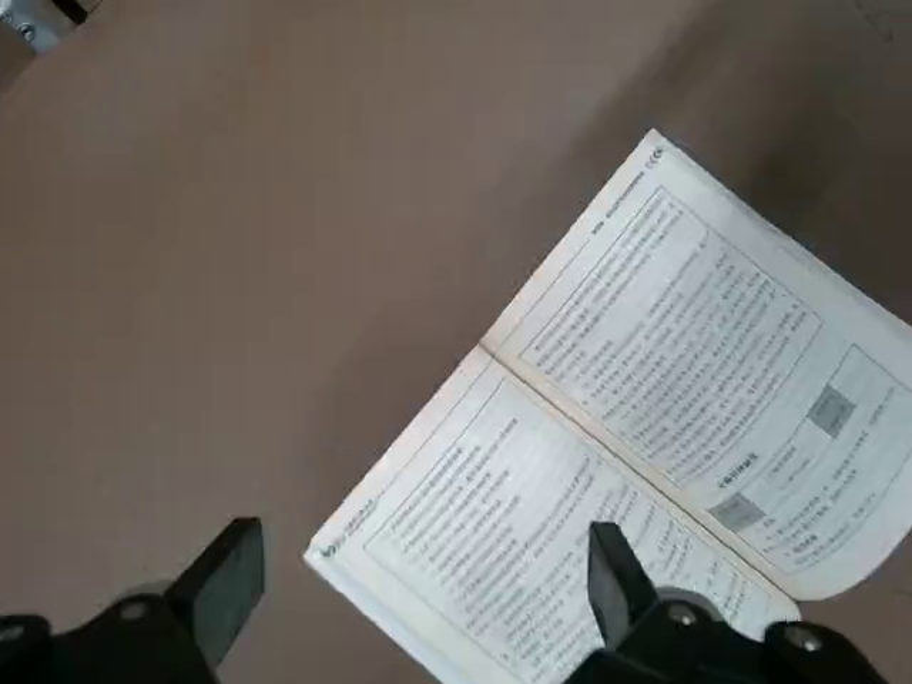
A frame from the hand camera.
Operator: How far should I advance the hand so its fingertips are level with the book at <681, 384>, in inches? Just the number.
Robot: 6.4
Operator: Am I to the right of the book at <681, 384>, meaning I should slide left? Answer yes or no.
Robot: no
